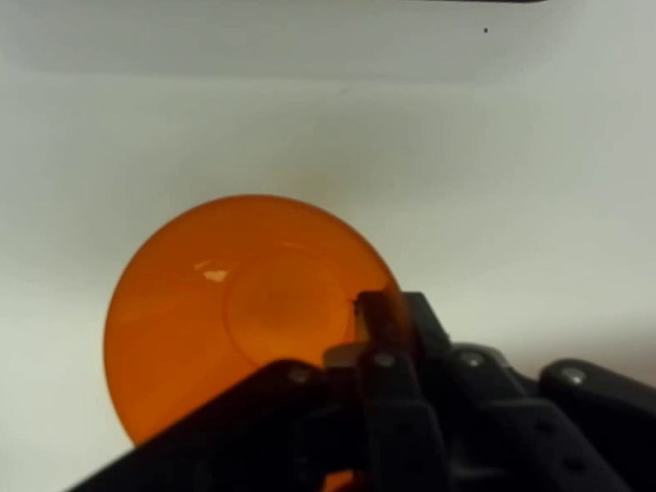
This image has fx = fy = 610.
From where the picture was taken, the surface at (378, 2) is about 0.245 meters away.
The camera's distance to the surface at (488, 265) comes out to 0.261 meters.
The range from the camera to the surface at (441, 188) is 0.256 meters.
